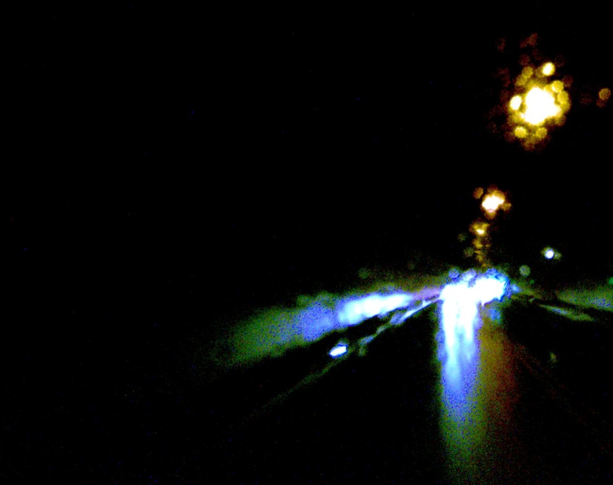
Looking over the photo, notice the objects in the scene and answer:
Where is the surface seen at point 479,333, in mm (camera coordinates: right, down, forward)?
(5387, 2859, 14441)

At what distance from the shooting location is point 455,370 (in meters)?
8.60

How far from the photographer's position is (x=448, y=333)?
588 inches

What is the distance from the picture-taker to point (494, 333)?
14219mm

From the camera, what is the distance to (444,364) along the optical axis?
934cm

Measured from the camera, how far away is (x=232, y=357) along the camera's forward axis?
824cm

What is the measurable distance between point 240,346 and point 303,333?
3.34 m

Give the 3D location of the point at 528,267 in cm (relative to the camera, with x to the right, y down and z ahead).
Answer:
(2176, 226, 4445)

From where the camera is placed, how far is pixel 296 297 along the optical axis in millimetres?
11968

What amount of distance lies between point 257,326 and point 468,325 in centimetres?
1042

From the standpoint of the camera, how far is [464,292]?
40.6m

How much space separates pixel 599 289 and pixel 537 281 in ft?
65.0

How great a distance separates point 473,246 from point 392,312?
22255 millimetres

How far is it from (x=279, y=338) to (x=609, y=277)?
49.4 ft

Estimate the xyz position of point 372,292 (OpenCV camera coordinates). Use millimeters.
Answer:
(2840, 2194, 21620)

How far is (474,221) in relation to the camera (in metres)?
25.5

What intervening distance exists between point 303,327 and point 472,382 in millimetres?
5328

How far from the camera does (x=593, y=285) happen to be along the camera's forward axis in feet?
65.5
